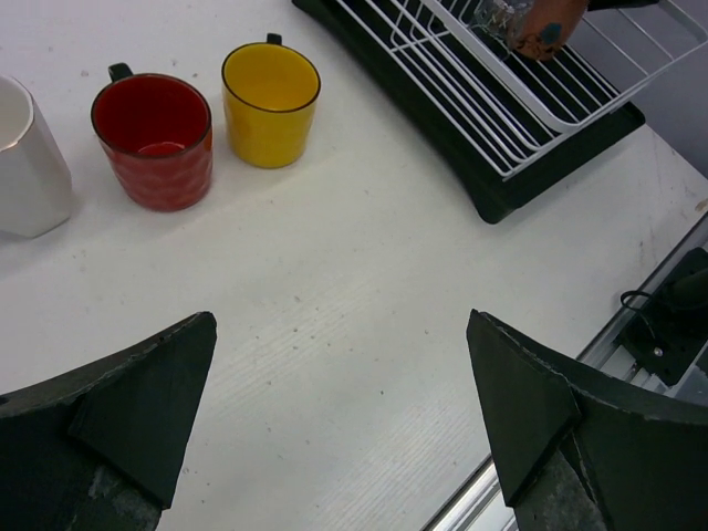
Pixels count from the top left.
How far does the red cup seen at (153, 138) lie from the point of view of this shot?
401 mm
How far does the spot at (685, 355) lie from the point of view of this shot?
456 mm
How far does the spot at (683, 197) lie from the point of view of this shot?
590 mm
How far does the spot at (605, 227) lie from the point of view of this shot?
528 mm
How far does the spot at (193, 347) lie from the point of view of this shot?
128 mm
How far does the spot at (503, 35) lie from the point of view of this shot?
531 mm
